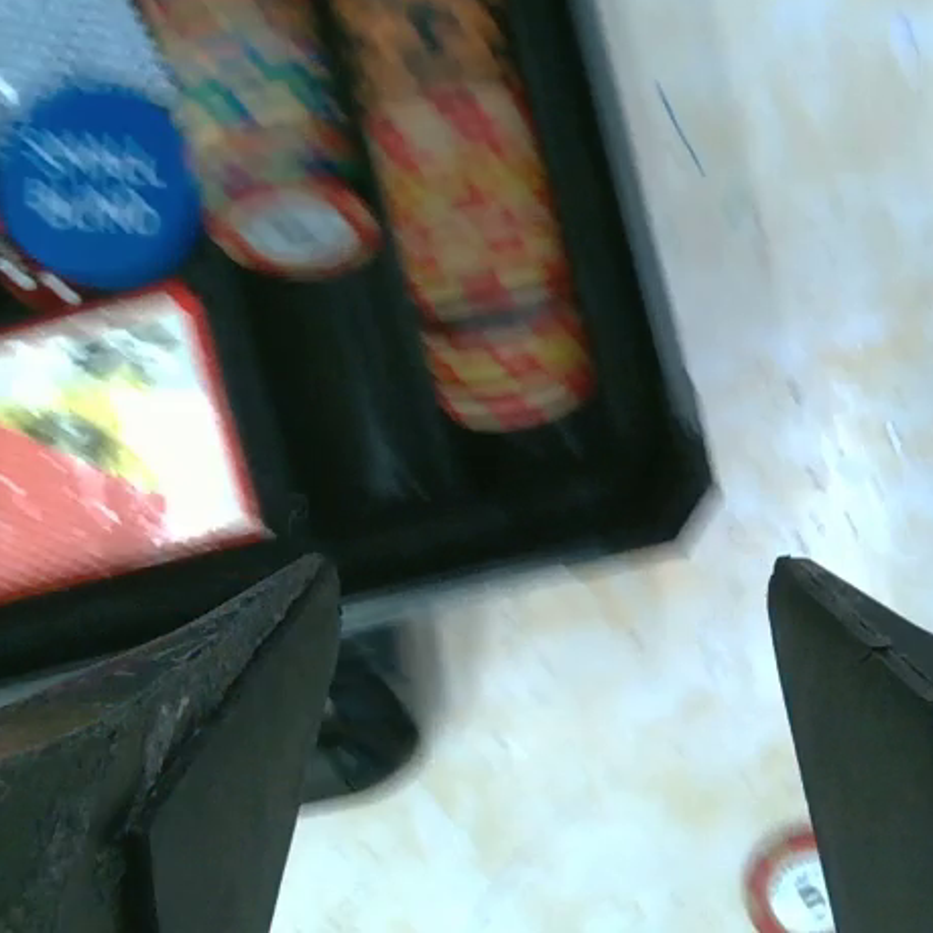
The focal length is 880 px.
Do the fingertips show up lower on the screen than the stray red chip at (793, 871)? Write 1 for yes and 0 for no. 0
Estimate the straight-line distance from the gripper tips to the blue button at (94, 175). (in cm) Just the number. 16.1
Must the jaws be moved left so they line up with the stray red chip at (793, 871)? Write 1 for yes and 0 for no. 0
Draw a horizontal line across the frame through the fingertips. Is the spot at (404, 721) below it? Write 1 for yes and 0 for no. 1
